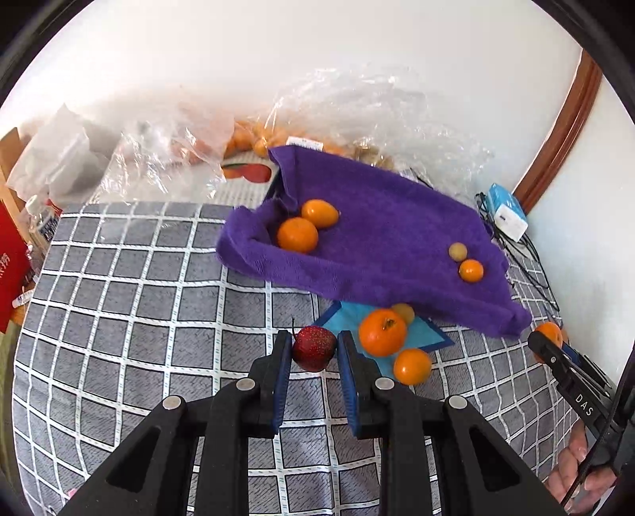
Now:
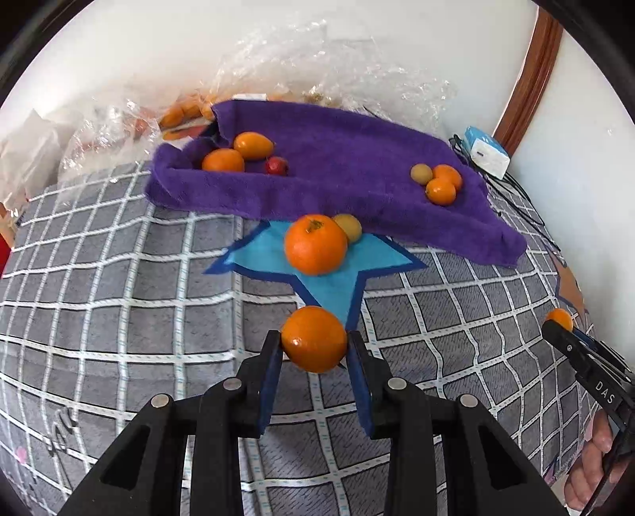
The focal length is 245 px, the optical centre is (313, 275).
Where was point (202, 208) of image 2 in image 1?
[278, 280]
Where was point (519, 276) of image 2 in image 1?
[521, 346]
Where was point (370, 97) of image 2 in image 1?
[416, 155]
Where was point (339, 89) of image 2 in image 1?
[390, 146]
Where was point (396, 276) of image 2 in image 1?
[432, 353]
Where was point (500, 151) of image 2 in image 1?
[520, 217]
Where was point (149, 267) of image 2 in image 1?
[233, 338]
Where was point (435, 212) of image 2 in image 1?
[469, 303]
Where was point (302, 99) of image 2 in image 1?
[353, 151]
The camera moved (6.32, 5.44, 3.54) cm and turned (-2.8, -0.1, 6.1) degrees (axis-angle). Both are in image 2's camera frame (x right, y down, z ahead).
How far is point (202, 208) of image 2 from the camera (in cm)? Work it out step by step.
Match in image 1: (278, 280)
Lens distortion: too large to triangulate
Depth by eye ~ 18.6 cm
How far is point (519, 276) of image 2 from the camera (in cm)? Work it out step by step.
Match in image 1: (521, 346)
Lens distortion: too large to triangulate
Depth by eye ~ 21.0 cm
